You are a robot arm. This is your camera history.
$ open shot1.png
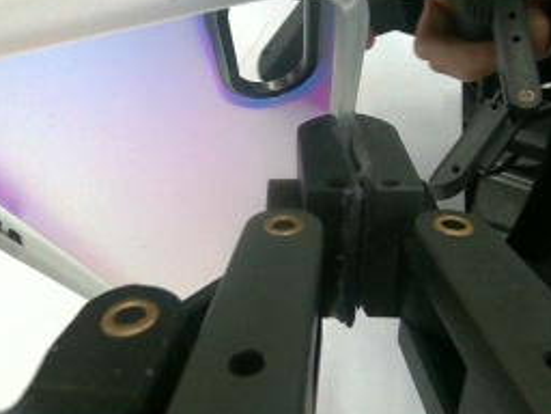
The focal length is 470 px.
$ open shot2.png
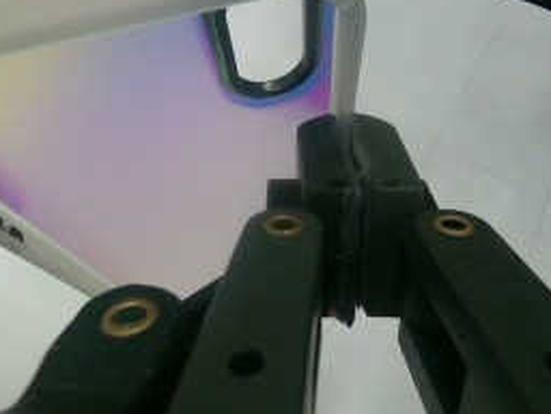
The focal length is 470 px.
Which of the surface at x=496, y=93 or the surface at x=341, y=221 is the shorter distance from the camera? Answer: Depth-wise, of the surface at x=496, y=93 and the surface at x=341, y=221, the nearer is the surface at x=341, y=221.
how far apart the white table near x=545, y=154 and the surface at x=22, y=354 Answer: Measured in 3D, the distance from the white table near x=545, y=154 to the surface at x=22, y=354 is 38.0cm.
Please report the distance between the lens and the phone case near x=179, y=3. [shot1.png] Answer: The distance from the camera to the phone case near x=179, y=3 is 7.9cm.
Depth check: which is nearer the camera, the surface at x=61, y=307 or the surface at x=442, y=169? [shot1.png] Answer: Between the surface at x=61, y=307 and the surface at x=442, y=169, the one that comes first in depth is the surface at x=442, y=169.
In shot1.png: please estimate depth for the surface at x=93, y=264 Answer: From where the picture was taken, the surface at x=93, y=264 is about 17.8cm away.
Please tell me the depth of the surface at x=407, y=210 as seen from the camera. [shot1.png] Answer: The distance from the camera to the surface at x=407, y=210 is 8.6cm.
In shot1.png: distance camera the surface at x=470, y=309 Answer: The surface at x=470, y=309 has a depth from the camera of 6.0cm.
